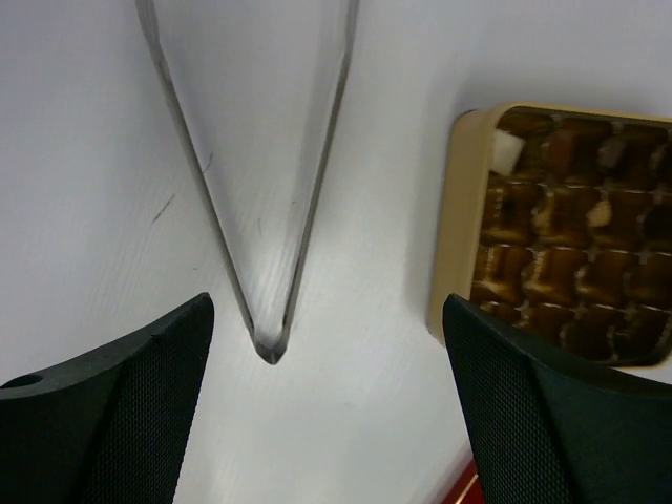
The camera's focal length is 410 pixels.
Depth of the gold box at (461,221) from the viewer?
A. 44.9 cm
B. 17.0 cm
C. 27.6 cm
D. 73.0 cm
C.
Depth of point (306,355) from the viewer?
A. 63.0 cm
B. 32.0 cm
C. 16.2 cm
B.
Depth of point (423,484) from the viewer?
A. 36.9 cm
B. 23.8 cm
A.
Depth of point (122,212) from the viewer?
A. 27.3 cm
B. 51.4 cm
A.
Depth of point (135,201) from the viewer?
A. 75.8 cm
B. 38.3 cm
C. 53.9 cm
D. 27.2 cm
D.
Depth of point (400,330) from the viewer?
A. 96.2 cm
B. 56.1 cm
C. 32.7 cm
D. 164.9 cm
C.
